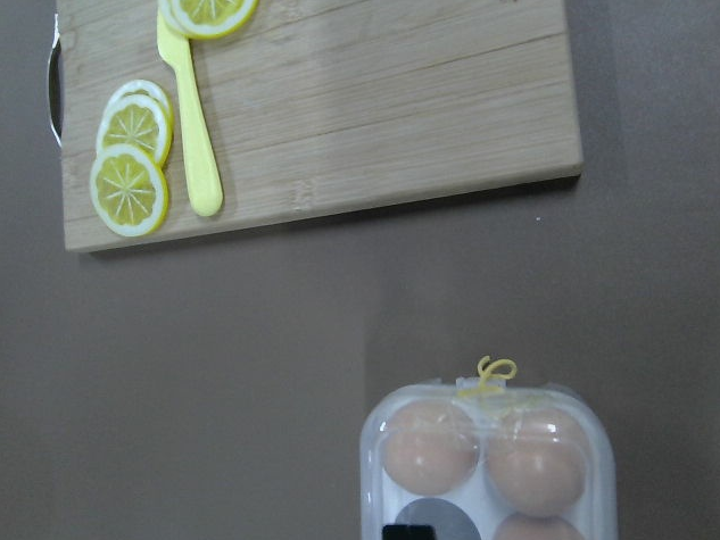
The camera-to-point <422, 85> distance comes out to 268 millimeters.
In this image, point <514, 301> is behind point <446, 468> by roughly 37 millimeters.
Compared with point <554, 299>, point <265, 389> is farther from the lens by 61 millimeters.
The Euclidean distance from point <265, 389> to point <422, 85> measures 194 millimeters.
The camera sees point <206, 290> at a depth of 335 millimeters.
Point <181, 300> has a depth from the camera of 343 millimeters.
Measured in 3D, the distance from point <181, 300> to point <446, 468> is 203 millimeters.
